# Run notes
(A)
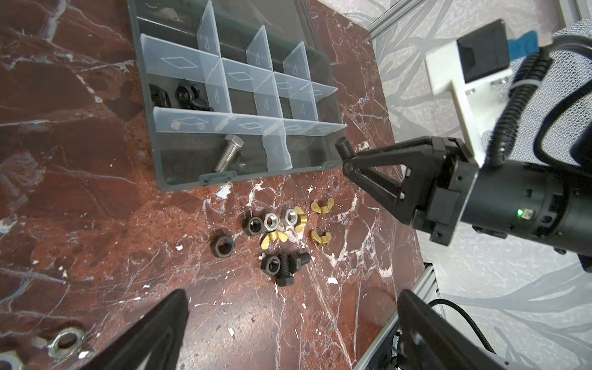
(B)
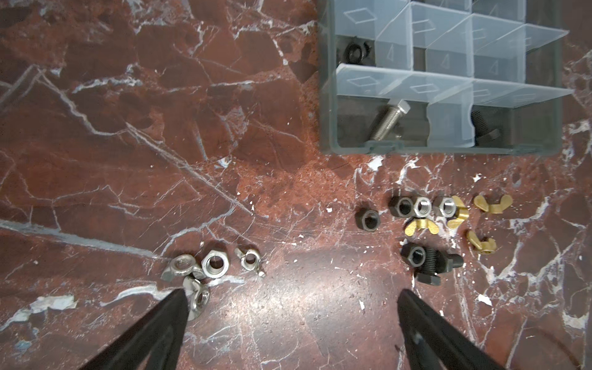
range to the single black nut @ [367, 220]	24.6 centimeters
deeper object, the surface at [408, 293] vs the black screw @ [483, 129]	the black screw @ [483, 129]
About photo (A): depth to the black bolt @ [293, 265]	29.8 centimeters
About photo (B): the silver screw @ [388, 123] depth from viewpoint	23.4 centimeters
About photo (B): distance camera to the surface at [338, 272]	23.9 centimeters
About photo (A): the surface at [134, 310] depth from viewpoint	19.7 centimeters
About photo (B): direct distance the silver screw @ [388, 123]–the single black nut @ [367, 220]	10.7 centimeters
